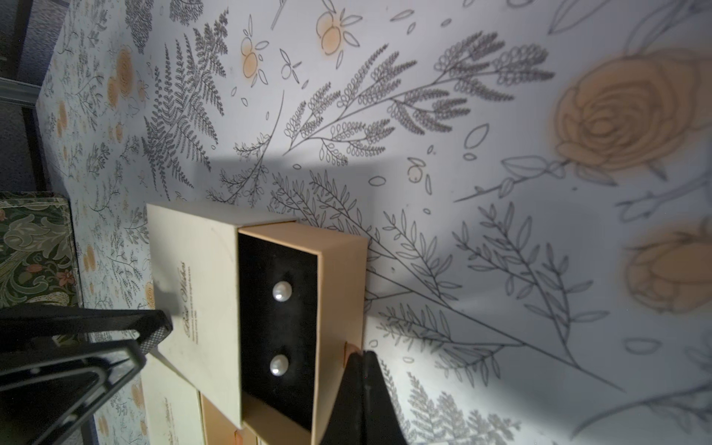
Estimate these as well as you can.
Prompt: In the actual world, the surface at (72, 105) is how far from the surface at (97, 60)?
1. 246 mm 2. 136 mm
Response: 2

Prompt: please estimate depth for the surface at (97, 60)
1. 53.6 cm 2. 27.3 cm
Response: 2

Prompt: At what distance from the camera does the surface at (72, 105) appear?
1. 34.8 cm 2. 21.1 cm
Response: 1

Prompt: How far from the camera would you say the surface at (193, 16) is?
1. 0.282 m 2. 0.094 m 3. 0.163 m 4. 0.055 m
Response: 3

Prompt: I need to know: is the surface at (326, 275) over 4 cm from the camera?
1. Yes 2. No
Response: 1

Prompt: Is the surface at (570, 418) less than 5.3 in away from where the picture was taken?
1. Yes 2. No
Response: 1

